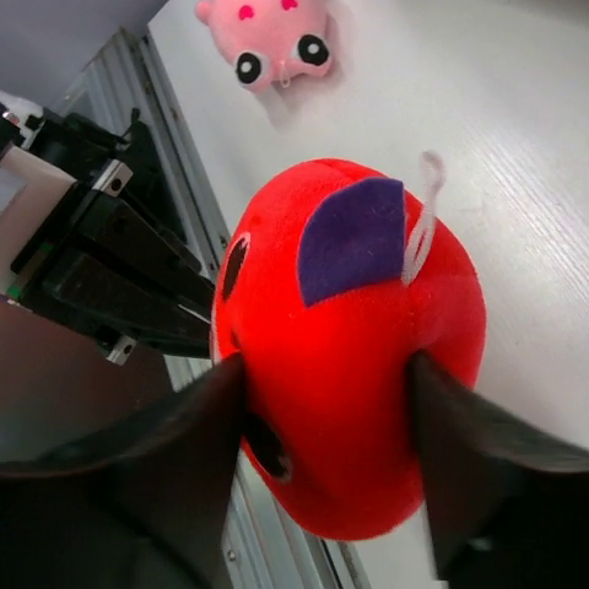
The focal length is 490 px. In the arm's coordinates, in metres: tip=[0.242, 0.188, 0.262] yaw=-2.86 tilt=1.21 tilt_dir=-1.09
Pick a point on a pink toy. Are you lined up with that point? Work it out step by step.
Pink toy: pixel (271, 39)
Spot straight below the gripper: (494, 404)
Gap right in the picture ≈ -0.157 m
Gap up in the picture ≈ 0.335 m
Picture right, in the arm's axes = (cos(yaw), sin(yaw)) = (cos(-2.86), sin(-2.86)) = (-0.961, -0.278)
Picture up, in the arm's axes = (-sin(yaw), cos(yaw)) = (0.278, -0.961)
Move = gap right × picture right + gap up × picture up = -0.157 × (-0.961, -0.278) + 0.335 × (0.278, -0.961) = (0.244, -0.278) m
Goal = tip + move = (0.242, 0.188) + (0.244, -0.278) = (0.486, -0.090) m
Distance to move = √(0.244² + (-0.278)²) = 0.370 m
Lined up (within 0.02 m)? 0.370 ≥ 0.02, so no
